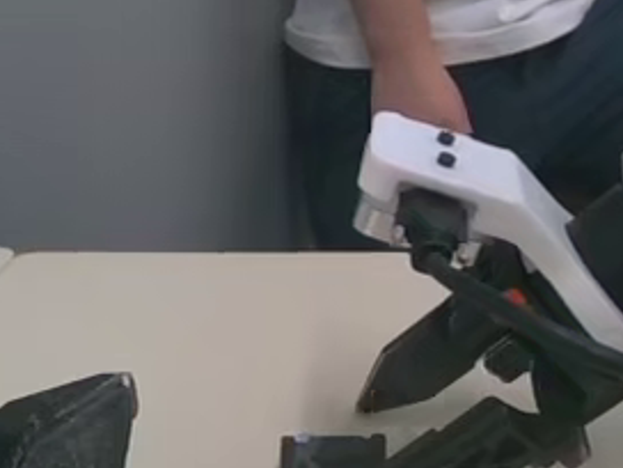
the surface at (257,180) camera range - 929 mm.
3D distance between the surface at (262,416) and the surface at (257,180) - 578 mm.
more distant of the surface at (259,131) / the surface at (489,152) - The surface at (259,131).
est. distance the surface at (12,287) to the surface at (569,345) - 353 mm.
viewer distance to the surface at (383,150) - 253 mm.
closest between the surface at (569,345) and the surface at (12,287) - The surface at (569,345).
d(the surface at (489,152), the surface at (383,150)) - 33 mm.
